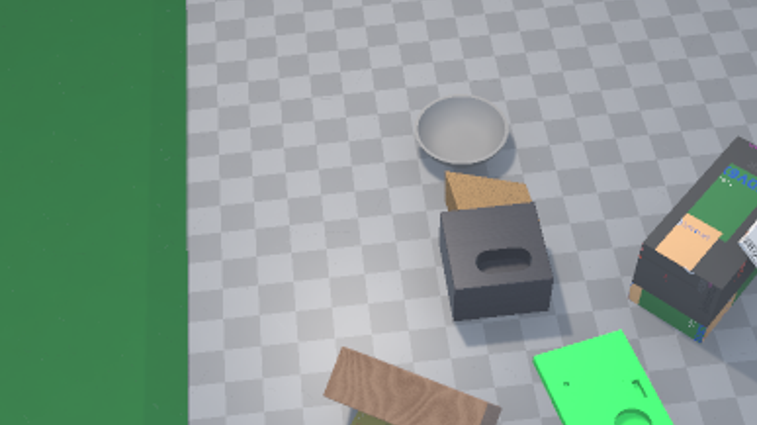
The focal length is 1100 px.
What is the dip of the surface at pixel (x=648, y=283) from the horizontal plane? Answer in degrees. 90
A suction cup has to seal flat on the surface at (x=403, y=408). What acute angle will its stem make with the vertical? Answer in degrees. 28
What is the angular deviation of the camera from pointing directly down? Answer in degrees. 38
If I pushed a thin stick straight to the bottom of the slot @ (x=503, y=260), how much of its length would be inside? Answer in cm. 1.4
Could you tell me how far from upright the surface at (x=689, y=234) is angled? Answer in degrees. 90
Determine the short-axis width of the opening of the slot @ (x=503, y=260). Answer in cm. 2.2
